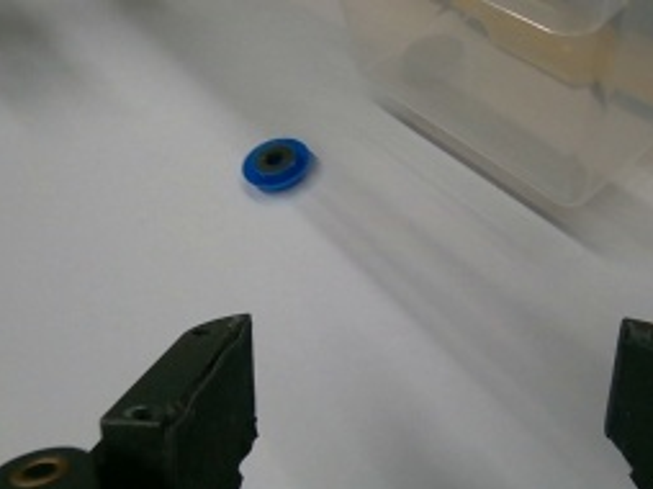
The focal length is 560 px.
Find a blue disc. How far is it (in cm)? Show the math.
Pixel: (276, 163)
Opposite edges: (247, 180), (307, 150)
Span in the image = sqrt((307 - 247)^2 + (180 - 150)^2) = 67 px
Actual span: about 2.8 cm
Distance = focal length * actual span / span in the image = 560 * 2.8 / 67 = 23.4 cm
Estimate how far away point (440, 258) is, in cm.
20.4
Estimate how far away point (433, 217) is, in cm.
21.5
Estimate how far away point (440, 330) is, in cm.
18.7
